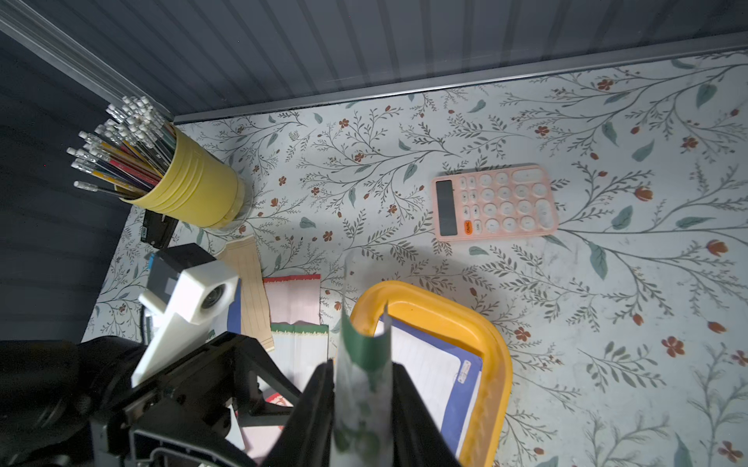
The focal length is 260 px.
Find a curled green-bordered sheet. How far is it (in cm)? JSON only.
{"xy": [362, 425], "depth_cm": 7.1}
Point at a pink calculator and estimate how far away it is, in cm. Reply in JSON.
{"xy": [489, 205], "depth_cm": 33.4}
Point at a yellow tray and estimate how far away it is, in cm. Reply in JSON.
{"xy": [432, 313], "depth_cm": 32.3}
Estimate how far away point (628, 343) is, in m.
0.267
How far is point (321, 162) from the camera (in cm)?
45.5
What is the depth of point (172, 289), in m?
0.166
